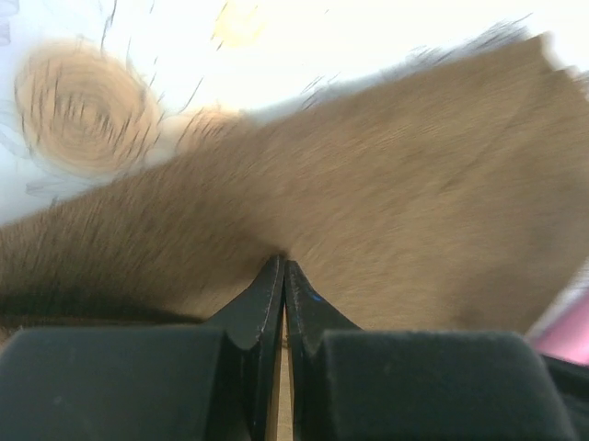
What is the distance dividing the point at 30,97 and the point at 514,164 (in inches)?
7.59

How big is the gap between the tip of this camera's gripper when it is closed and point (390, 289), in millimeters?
62

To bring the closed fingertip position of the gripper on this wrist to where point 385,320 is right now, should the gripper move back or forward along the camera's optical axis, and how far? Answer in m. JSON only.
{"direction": "forward", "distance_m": 0.039}

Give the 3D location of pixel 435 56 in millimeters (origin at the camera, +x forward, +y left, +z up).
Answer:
(135, -56, 63)

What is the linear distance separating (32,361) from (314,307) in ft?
0.223

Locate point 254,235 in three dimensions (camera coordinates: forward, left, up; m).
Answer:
(0.140, 0.013, -0.005)

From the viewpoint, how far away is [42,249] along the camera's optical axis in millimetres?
120

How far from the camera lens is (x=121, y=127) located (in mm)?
112

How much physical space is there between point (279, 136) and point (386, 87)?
4.5 cm

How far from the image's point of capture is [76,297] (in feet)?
0.425

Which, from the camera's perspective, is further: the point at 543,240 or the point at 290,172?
the point at 543,240

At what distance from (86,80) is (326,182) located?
0.086 m

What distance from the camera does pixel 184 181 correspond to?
12.4 cm

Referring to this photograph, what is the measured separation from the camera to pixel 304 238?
14.9 centimetres

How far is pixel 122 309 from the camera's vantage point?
0.450 ft

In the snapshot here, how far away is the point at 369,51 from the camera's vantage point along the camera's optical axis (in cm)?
12.6

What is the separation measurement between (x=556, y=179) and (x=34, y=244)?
0.232 metres

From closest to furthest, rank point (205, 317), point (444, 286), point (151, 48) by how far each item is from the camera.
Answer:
point (151, 48) → point (205, 317) → point (444, 286)

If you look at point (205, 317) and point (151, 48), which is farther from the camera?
point (205, 317)

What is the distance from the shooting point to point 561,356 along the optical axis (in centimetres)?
25.3

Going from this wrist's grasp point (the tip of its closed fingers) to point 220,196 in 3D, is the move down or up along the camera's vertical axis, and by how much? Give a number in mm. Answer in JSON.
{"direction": "up", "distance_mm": 28}

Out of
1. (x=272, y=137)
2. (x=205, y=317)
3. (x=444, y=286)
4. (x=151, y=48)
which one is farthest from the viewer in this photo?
(x=444, y=286)

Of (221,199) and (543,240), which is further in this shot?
(543,240)

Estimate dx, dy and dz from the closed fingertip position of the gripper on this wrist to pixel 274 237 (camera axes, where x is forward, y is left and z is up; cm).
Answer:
(-0.5, 0.4, 1.3)

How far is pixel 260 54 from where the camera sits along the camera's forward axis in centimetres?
11.6

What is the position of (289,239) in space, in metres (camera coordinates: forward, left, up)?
(0.147, -0.001, -0.006)

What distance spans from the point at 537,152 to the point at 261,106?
0.136 metres
